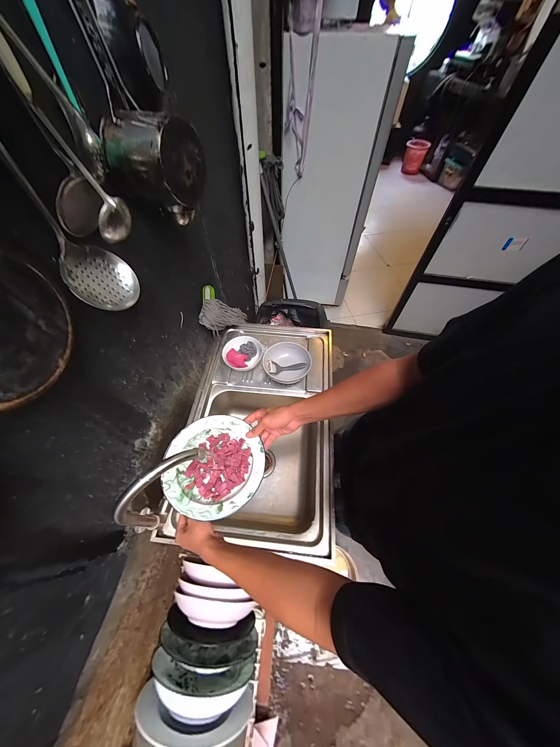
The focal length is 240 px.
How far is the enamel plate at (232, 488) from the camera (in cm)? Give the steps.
Edges: (214, 414), (214, 521)
Real span ≈ 23.7 cm
Span in the image = 521 − 414 = 107 px
Depth = focal length × real span / span in the image = 240 × 23.7 / 107 = 53.2 cm
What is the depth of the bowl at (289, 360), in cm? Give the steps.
Edges: (262, 363), (311, 363)
Real span ≈ 18.5 cm
Span in the image = 311 − 262 = 49 px
Depth = focal length × real span / span in the image = 240 × 18.5 / 49 = 90.6 cm
